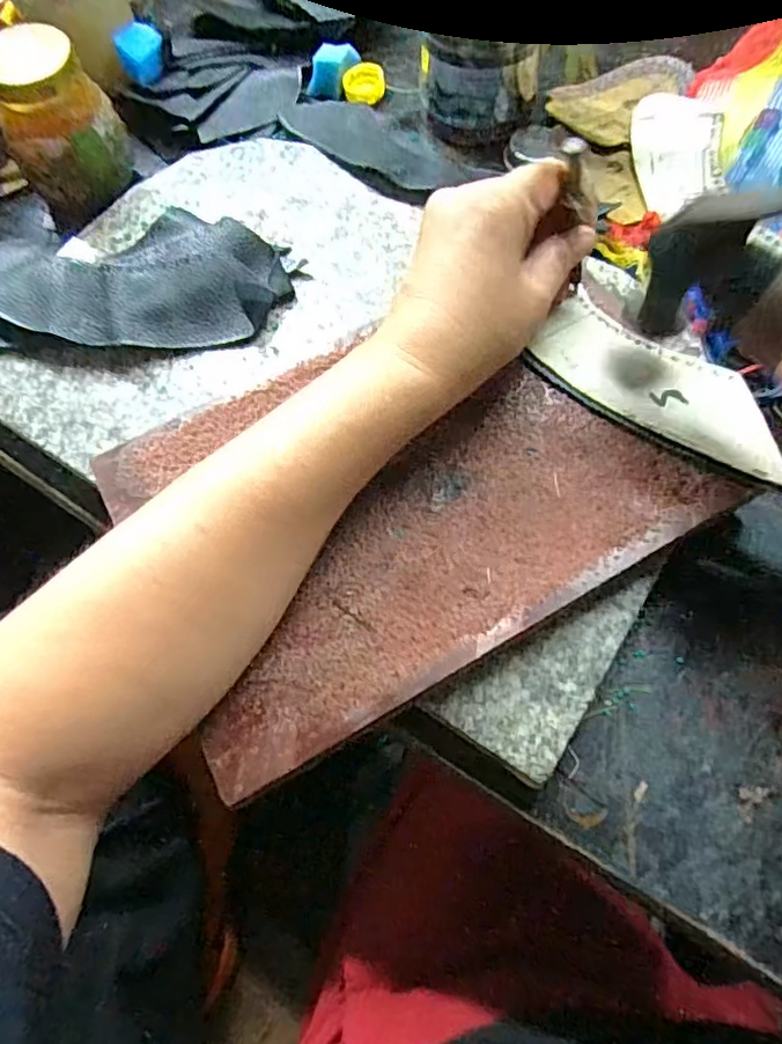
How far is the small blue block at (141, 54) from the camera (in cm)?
47.8
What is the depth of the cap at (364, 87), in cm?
48.7
